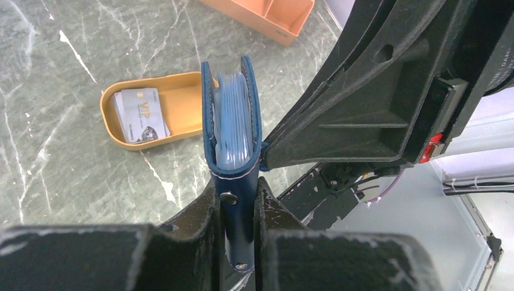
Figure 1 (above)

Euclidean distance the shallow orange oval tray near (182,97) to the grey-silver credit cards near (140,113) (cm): 8
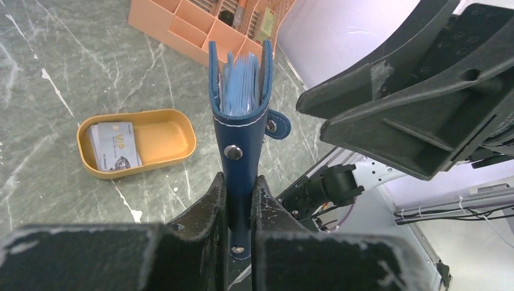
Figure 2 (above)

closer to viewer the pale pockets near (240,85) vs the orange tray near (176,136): pale pockets
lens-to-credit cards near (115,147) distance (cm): 44
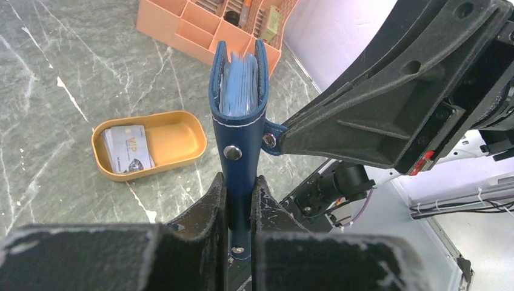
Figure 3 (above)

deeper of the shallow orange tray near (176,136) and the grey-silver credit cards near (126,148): shallow orange tray
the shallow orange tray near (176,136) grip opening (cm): 11
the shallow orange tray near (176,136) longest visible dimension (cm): 19
